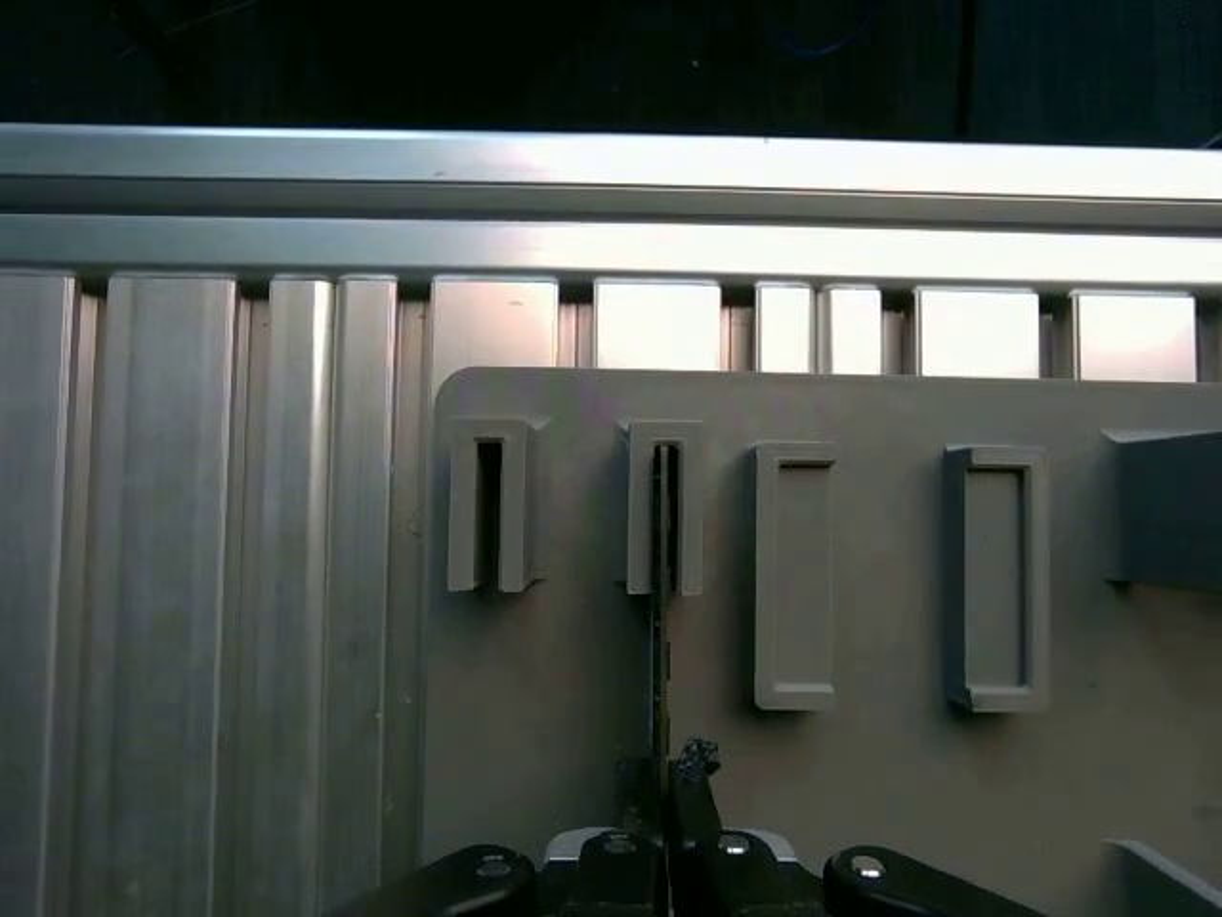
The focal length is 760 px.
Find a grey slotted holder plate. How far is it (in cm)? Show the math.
Pixel: (930, 597)
Edges: (821, 861), (831, 380)
Size in the image = √((831 − 821)² + (861 − 380)²) = 481 px
True size ≈ 11.2 cm
Depth = focal length × true size / size in the image = 760 × 11.2 / 481 = 17.7 cm
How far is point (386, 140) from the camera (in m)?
0.182
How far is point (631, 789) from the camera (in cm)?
16.8
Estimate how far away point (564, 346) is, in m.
0.185
